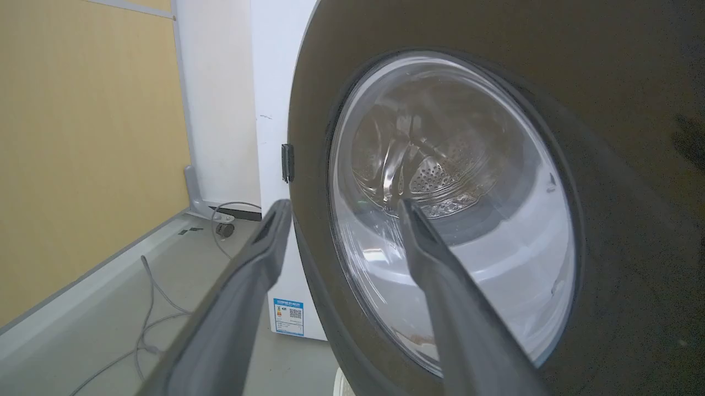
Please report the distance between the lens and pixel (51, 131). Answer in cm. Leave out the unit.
59.9
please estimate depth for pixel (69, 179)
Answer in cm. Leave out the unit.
65.6
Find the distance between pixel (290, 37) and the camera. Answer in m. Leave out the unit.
0.387
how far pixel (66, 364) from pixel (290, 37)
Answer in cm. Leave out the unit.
84.8
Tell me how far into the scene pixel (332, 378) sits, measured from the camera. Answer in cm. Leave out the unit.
57.8
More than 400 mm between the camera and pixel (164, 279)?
Yes
